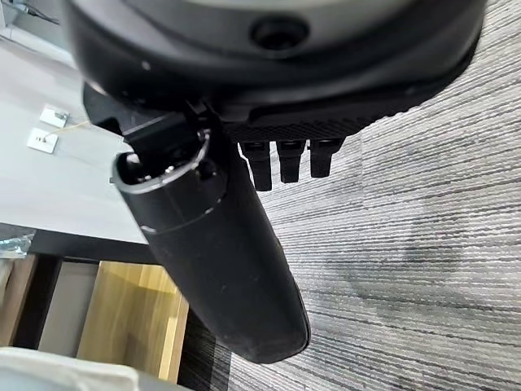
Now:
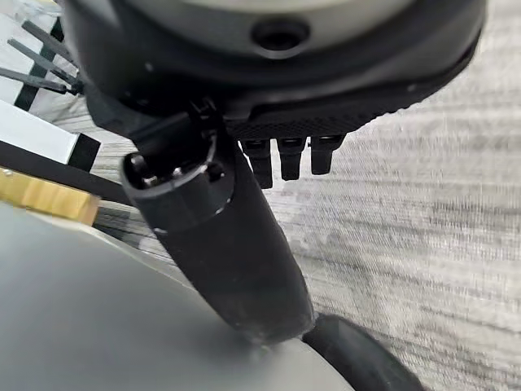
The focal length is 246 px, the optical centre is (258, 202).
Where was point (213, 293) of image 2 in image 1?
on the gripper
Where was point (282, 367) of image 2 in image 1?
out of view
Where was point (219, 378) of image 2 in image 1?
out of view
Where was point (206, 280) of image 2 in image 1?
on the gripper
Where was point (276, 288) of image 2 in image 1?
on the gripper
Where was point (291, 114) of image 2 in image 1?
on the gripper
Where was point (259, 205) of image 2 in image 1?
on the gripper
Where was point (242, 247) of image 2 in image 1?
on the gripper
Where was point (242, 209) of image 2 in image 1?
on the gripper
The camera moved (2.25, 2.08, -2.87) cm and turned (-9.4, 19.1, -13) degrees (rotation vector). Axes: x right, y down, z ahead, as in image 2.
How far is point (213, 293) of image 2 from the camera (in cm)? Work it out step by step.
Same point in image 1: it moves with the camera, so can't triangulate
Estimated depth ~ 8.3 cm
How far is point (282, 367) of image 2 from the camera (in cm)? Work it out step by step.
Same point in image 1: out of view, so can't triangulate
Estimated depth ~ 12.5 cm
